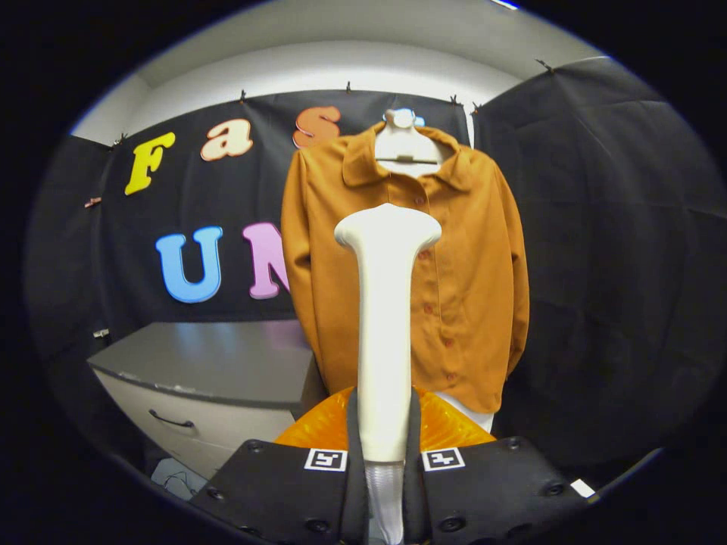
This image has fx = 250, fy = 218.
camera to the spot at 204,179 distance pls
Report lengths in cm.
77.0 centimetres.
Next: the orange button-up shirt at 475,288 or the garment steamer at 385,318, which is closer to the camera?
The garment steamer.
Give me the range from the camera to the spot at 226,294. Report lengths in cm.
84.1 centimetres.
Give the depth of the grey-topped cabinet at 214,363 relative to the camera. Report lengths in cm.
33.3 centimetres.
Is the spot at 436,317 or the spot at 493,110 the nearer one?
The spot at 436,317.
